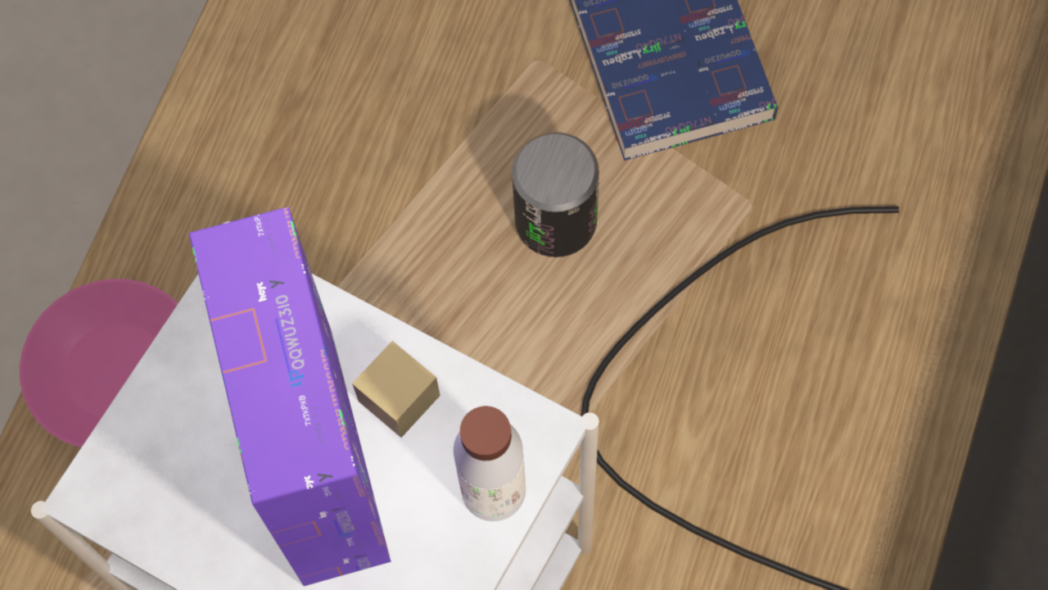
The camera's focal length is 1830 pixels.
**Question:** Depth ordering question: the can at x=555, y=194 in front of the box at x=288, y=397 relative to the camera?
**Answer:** No.

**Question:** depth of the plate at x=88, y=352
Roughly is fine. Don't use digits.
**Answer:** Five feet.

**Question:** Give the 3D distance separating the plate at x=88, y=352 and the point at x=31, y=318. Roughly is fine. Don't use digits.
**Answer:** Three feet.

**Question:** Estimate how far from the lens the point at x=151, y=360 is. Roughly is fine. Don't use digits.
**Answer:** Four feet.

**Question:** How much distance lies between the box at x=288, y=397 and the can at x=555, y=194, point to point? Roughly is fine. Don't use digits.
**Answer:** Two feet.

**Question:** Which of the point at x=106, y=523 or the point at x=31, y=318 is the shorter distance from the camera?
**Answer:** The point at x=106, y=523.

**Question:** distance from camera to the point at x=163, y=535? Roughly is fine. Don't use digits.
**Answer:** Four feet.

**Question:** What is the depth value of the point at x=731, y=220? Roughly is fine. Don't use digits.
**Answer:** Five feet.

